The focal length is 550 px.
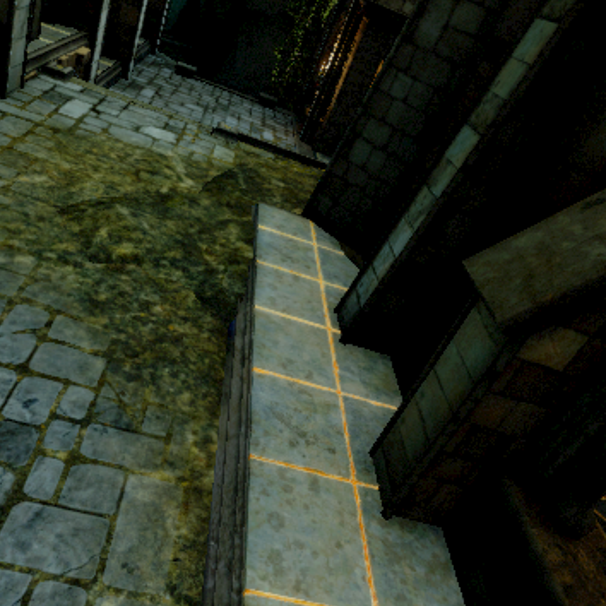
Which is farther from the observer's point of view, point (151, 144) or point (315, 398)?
point (151, 144)

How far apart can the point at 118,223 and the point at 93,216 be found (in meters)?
0.35

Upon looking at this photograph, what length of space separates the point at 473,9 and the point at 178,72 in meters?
19.8

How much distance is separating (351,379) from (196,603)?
9.37 ft

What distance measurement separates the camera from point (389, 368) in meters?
6.38

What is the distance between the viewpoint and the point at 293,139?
73.0 feet

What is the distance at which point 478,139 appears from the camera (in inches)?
211

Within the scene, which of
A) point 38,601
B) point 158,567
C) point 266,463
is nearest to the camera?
point 38,601

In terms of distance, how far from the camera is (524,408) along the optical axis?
3.99 meters

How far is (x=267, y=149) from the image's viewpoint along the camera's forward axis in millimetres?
12511

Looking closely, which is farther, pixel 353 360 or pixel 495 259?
pixel 353 360

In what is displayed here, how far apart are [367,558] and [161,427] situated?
1.99m

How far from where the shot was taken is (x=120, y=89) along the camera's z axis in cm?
1913

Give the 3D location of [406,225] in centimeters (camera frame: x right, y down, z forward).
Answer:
(111, -85, 609)

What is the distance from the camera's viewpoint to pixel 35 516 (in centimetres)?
365

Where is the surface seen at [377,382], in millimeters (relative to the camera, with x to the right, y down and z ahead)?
(791, 867, 6057)

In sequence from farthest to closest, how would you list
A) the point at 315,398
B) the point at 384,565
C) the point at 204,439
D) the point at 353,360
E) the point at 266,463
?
the point at 353,360
the point at 315,398
the point at 204,439
the point at 266,463
the point at 384,565

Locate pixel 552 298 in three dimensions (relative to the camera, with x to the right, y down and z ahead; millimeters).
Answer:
(1471, -26, 3390)

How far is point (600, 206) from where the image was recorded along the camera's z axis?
374 cm

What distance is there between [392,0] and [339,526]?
18.3 m

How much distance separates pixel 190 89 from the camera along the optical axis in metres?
22.7

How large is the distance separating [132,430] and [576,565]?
337 centimetres

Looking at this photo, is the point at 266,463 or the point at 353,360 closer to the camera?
the point at 266,463
